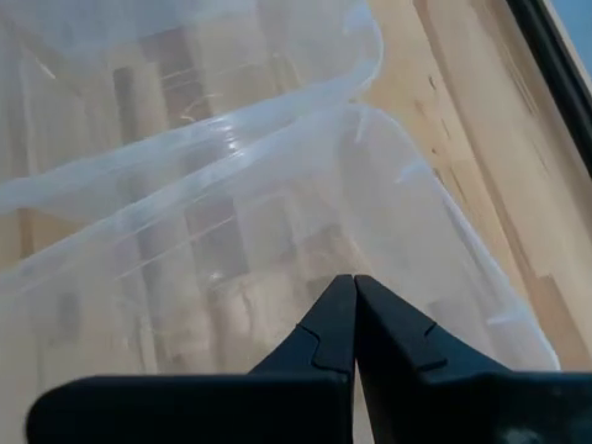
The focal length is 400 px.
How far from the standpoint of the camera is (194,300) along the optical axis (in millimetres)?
338

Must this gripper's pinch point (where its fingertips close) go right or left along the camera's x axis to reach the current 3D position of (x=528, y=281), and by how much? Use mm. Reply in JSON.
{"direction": "right", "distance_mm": 181}

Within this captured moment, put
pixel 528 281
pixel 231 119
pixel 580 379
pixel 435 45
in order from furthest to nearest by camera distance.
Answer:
pixel 435 45 > pixel 528 281 > pixel 231 119 > pixel 580 379

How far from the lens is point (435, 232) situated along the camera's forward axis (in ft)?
1.124

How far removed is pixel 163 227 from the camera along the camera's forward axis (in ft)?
1.167

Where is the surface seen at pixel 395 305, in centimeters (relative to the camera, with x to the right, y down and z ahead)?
(2.1, 1.7, 8.3)

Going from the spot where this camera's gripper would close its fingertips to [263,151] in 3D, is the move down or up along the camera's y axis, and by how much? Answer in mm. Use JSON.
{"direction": "up", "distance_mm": 56}

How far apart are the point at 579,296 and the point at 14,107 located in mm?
541

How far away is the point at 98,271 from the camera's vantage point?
348mm

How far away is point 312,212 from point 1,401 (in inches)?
11.41

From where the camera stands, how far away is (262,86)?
38.8 cm

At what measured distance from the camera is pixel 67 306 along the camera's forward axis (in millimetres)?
342

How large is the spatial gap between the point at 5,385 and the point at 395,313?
37.1 cm

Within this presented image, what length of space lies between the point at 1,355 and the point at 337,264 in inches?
11.13

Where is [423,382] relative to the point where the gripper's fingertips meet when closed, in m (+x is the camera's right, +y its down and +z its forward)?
(0.001, 0.004, -0.054)

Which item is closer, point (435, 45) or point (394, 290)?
point (394, 290)

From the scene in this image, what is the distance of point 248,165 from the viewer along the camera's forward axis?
0.210m

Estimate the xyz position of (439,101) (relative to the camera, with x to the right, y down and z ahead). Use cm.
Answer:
(13.8, -11.5, 37.5)

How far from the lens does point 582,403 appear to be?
1.31 inches

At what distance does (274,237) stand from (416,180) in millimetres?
168

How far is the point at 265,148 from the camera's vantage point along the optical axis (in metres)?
0.210

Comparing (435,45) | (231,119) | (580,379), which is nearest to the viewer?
(580,379)

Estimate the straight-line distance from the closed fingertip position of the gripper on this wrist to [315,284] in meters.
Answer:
0.231

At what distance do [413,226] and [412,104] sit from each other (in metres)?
0.121

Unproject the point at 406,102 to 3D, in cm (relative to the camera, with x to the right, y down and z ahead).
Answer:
(10.6, -11.4, 37.7)

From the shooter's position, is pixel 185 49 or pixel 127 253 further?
pixel 185 49

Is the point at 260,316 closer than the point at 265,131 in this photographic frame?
No
